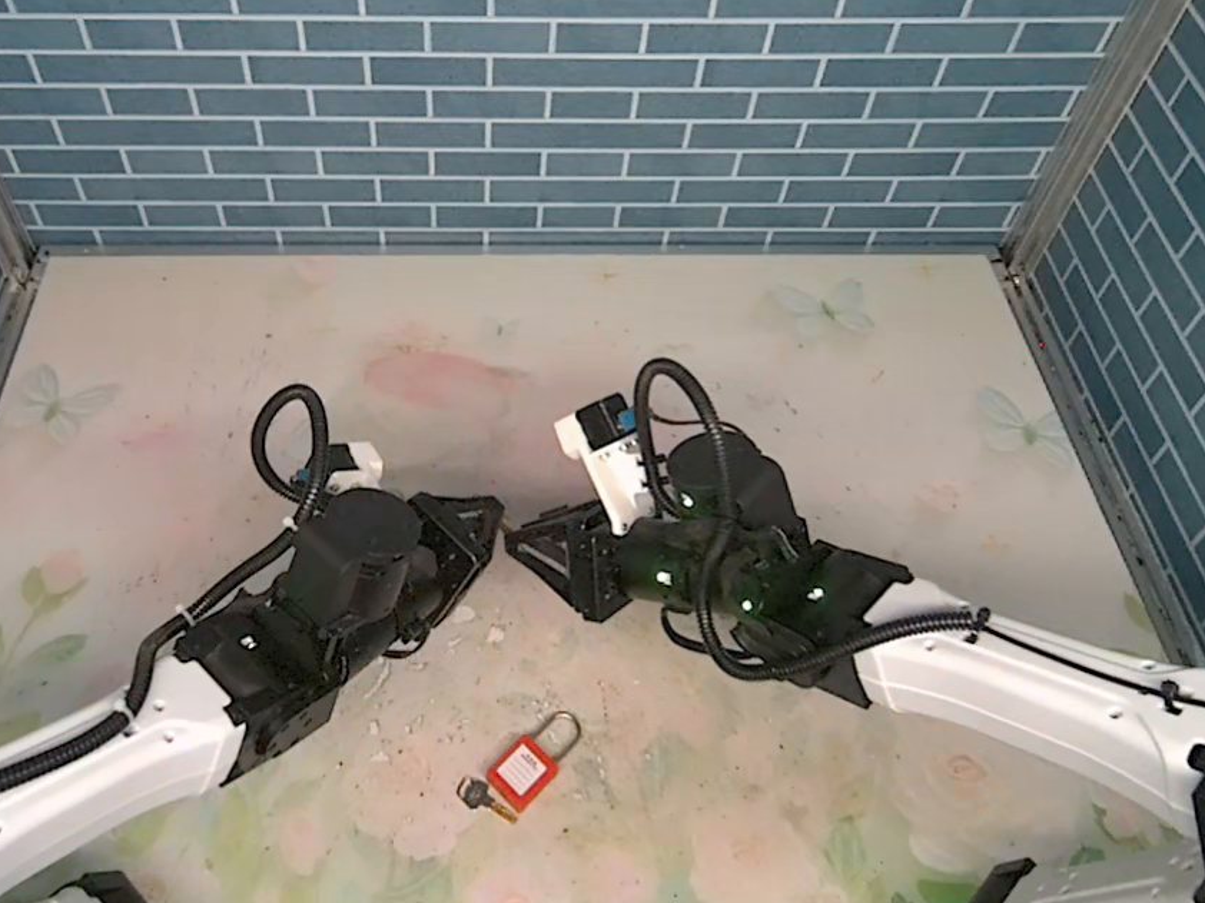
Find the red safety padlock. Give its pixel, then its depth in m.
(520, 777), 0.838 m
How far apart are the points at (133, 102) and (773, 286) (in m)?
0.74
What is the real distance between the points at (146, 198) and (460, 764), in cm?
72.4
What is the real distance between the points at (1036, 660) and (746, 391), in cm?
59.9
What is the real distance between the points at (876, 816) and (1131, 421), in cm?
52.7
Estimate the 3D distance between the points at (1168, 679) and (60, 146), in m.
1.09
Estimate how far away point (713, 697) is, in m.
0.91
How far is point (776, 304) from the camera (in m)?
1.20
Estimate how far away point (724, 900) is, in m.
0.80
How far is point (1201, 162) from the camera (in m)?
0.97
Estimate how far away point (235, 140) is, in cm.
114.9
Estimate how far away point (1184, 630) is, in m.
1.00
